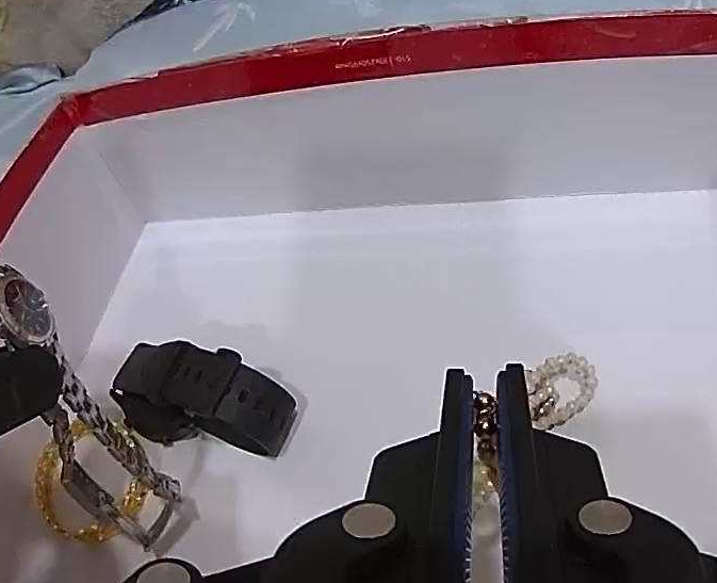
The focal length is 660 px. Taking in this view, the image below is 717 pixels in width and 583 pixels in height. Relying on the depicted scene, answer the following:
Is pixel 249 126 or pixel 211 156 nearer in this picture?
pixel 249 126

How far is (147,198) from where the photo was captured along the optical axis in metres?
0.34

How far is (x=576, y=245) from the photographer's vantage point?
0.861 ft

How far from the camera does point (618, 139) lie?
246mm

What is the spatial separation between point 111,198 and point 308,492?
0.19 meters

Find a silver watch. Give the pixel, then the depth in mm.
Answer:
[19, 307], 181 mm

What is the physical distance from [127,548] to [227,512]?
0.157 ft

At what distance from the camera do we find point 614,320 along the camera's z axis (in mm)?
236

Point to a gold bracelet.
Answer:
(47, 495)

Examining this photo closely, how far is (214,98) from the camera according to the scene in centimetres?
27.7

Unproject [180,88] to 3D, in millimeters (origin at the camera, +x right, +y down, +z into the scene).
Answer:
(-81, -87, 277)

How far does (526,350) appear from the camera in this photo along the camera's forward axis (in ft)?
0.79

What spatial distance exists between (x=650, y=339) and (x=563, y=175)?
0.270ft

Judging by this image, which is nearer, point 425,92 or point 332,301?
point 425,92

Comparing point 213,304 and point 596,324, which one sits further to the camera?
point 213,304

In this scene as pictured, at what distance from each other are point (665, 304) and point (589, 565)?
18.4 centimetres

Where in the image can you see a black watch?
(206, 398)

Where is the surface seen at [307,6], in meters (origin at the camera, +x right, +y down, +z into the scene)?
(-0.034, -0.159, 0.350)

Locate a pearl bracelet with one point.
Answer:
[568, 382]

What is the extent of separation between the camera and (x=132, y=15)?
46.5cm

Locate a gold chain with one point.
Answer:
[485,419]

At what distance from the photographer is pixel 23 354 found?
0.17 m
